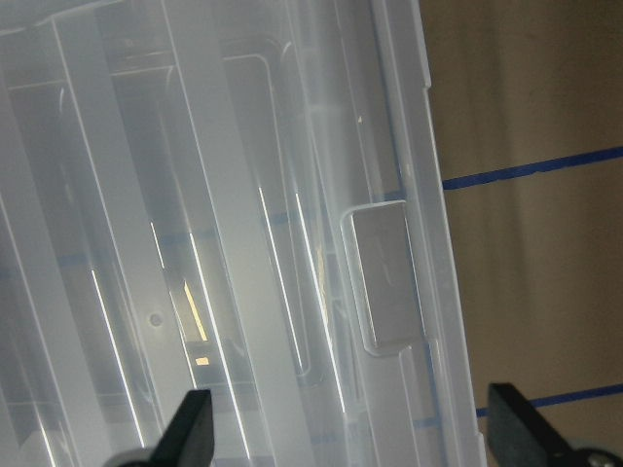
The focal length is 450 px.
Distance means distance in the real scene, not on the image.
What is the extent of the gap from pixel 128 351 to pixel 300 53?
329 mm

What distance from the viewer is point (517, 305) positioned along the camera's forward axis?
1.460 ft

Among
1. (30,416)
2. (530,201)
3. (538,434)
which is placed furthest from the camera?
(30,416)

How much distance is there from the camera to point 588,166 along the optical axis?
415 millimetres

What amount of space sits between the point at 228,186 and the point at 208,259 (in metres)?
0.07

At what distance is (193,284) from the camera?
1.441ft

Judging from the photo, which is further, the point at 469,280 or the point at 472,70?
the point at 469,280

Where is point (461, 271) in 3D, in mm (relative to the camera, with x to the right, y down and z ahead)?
(144, 37, 439)

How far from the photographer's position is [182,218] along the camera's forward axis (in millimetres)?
426

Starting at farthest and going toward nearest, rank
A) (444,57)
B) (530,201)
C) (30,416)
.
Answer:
(30,416) → (530,201) → (444,57)

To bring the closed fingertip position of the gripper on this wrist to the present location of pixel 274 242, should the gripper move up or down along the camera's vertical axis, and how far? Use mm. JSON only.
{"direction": "up", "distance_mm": 49}

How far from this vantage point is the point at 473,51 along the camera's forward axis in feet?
1.30

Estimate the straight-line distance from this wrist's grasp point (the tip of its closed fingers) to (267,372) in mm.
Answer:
316

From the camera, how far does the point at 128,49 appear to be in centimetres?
39.4

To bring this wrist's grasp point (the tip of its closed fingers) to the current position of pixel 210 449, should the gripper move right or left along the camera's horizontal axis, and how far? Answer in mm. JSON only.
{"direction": "left", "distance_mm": 44}

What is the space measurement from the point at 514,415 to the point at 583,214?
36.6 cm

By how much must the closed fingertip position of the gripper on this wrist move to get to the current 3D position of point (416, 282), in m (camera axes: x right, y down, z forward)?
(0.088, -0.010, 0.280)

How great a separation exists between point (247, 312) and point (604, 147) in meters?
0.37

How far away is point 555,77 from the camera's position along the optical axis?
39.9 centimetres

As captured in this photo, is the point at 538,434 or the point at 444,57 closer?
the point at 538,434

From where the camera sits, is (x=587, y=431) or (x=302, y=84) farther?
(x=587, y=431)

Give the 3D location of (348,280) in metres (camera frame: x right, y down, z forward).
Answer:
(0.033, 0.046, 0.440)

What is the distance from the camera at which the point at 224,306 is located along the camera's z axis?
445mm

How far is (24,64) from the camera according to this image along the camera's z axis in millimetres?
395

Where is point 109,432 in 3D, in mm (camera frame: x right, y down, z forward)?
(-213, 208, 471)

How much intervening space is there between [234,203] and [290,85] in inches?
4.68

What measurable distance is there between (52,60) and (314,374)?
380 millimetres
